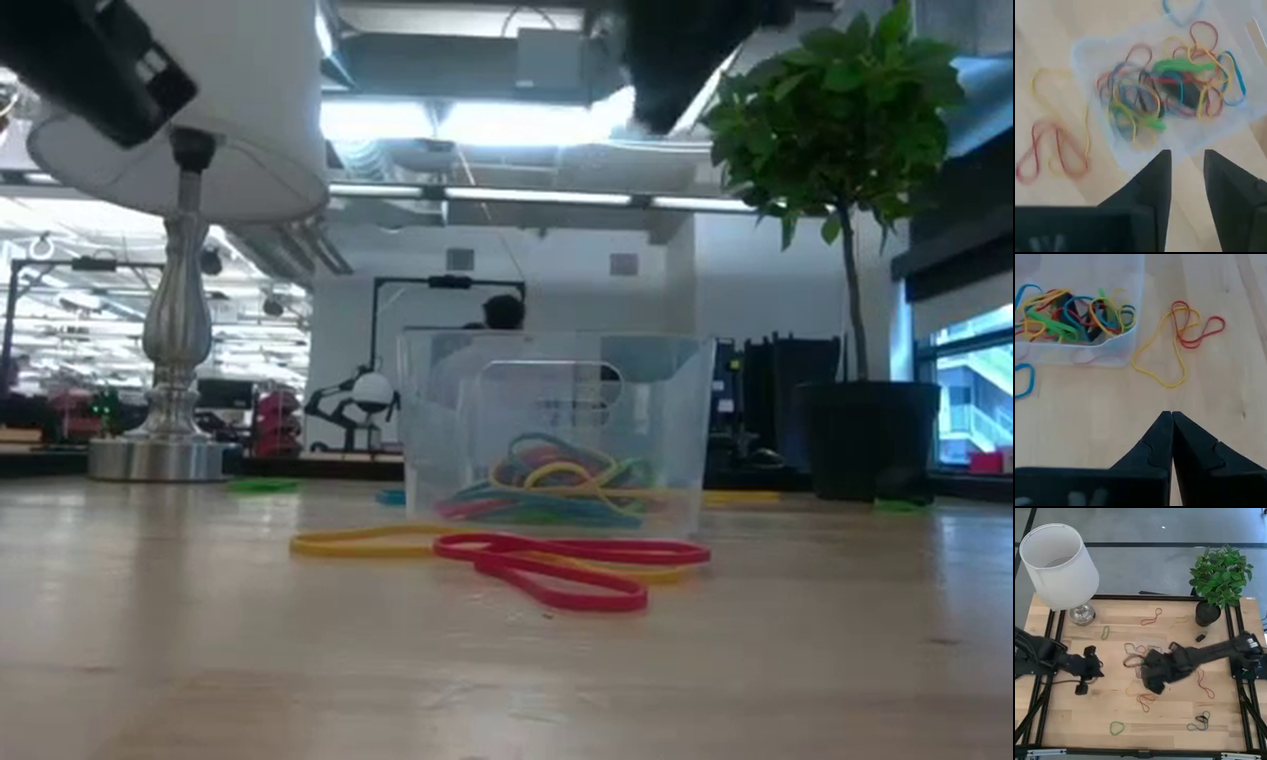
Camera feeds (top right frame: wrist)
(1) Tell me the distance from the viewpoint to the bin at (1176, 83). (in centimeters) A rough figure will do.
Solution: 26 centimeters
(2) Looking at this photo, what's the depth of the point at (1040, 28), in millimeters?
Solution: 277 millimeters
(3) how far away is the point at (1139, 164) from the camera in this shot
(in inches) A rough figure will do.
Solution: 11 inches
